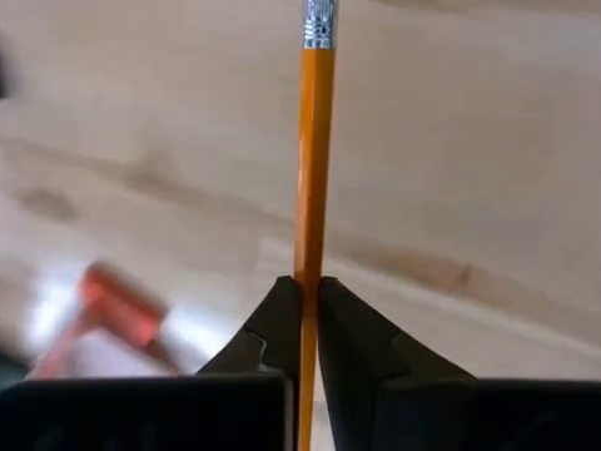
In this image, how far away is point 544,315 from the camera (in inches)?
6.49

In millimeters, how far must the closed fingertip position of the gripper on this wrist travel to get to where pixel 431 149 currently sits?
70

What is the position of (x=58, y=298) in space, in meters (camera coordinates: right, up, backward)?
(-0.143, -0.043, -0.231)

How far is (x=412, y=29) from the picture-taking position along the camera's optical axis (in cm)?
12.7

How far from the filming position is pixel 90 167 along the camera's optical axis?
181mm

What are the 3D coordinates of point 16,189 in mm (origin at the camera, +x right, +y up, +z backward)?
(-144, 18, -198)

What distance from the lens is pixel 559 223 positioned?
0.147 meters

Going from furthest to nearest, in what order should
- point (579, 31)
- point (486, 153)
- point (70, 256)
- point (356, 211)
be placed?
point (70, 256) > point (356, 211) > point (486, 153) > point (579, 31)

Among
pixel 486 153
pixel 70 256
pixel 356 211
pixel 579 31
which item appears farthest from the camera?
pixel 70 256

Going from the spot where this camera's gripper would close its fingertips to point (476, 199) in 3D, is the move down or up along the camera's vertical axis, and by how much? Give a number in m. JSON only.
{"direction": "up", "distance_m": 0.029}

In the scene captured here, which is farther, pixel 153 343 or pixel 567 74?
pixel 153 343

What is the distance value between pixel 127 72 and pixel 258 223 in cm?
7.9

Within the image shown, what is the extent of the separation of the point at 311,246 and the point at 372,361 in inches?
1.49

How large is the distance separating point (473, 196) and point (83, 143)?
16.3 centimetres

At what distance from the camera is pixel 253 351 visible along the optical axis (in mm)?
65

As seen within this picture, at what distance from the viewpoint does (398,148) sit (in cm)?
14.5

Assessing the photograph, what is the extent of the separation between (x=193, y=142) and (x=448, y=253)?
0.361 feet

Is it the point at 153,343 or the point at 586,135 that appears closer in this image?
the point at 586,135

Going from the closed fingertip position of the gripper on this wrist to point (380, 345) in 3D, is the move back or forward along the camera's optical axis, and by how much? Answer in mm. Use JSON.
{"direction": "back", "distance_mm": 41}

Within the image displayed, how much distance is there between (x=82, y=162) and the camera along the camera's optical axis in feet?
0.592

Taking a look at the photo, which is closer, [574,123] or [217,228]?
[574,123]

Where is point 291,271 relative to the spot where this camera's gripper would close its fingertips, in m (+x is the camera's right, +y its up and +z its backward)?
(-0.009, 0.000, -0.072)

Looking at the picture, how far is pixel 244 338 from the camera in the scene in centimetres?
7.0

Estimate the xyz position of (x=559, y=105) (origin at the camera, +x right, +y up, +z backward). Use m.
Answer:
(0.079, 0.037, -0.128)

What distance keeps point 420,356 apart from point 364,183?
0.095m

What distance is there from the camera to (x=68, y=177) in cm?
18.7

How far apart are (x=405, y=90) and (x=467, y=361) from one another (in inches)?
4.86
